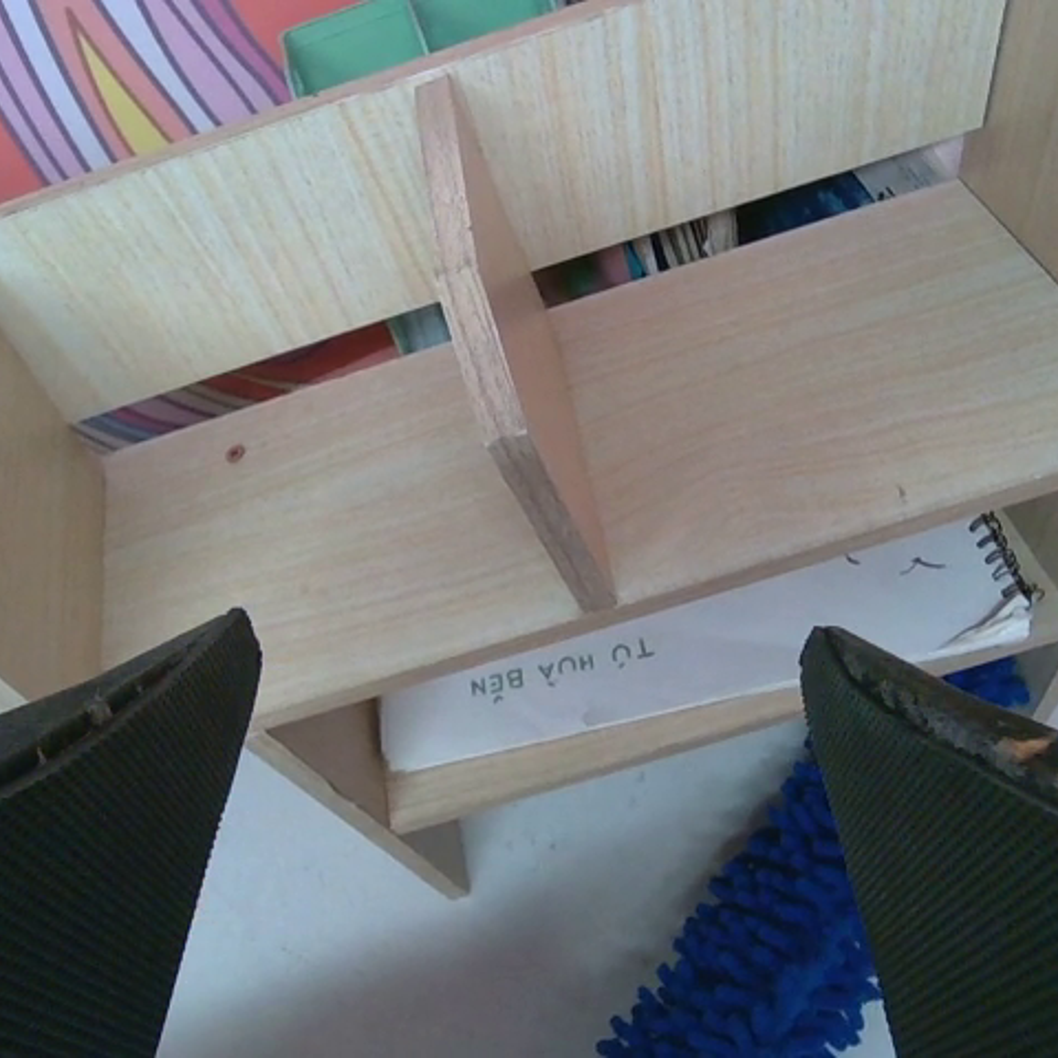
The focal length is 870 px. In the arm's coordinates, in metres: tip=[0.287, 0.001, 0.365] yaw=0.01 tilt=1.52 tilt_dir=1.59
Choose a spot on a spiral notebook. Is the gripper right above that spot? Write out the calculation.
Spiral notebook: at (940, 594)
Going straight down, the gripper lands at: (701, 984)
Error right in the picture ≈ 0.124 m
Error up in the picture ≈ 0.127 m
Picture right, in the arm's axes = (cos(yaw), sin(yaw)) = (cos(0.01), sin(0.01)) = (1.000, 0.010)
Picture up, in the arm's axes = (-sin(yaw), cos(yaw)) = (-0.010, 1.000)
Move = error right * picture right + error up * picture up = 0.124 * (1.000, 0.010) + 0.127 * (-0.010, 1.000) = (0.123, 0.128) m
Target = tip + move = (0.287, 0.001) + (0.123, 0.128) = (0.410, 0.129) m
Distance to move = sqrt(0.123^2 + 0.128^2) = 0.178 m
Lined up (within 0.02 m)? 0.178 >= 0.02, so no
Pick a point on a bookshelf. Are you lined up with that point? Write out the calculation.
Bookshelf: at (904, 364)
Going straight down, the gripper lands at: (701, 984)
Error right in the picture ≈ 0.108 m
Error up in the picture ≈ 0.156 m
Picture right, in the arm's axes = (cos(yaw), sin(yaw)) = (cos(0.01), sin(0.01)) = (1.000, 0.010)
Picture up, in the arm's axes = (-sin(yaw), cos(yaw)) = (-0.010, 1.000)
Move = error right * picture right + error up * picture up = 0.108 * (1.000, 0.010) + 0.156 * (-0.010, 1.000) = (0.106, 0.157) m
Target = tip + move = (0.287, 0.001) + (0.106, 0.157) = (0.393, 0.158) m
Distance to move = sqrt(0.106^2 + 0.157^2) = 0.189 m
Lined up (within 0.02 m)? 0.189 >= 0.02, so no
